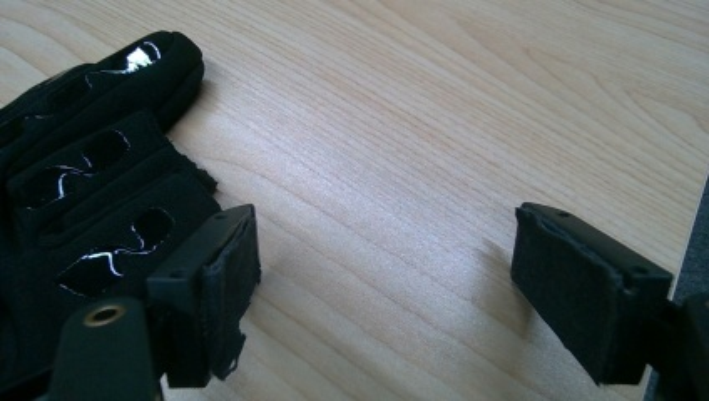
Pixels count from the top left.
Tell me how far into the scene point 320,231 sits, measured from the camera. Use cm. Tell me briefly.
Answer: About 11.1 cm.
What is the depth value of point 517,52? Use cm. Tell me briefly.
Answer: It's 14.9 cm away.
Would point 77,187 be more than 20 cm from the camera in this shot?
Answer: no
Depth estimate for point 286,326, please. Use cm. Tell me briefly.
Answer: About 9.8 cm.
What's the extra depth of point 694,162 beyond point 321,324? Use cm. Tell me briefly.
Answer: Estimated 2.5 cm.
How far does point 270,281 lie from the point of view of this shot? Use cm. Tell me briefly.
Answer: Estimated at 10.4 cm.
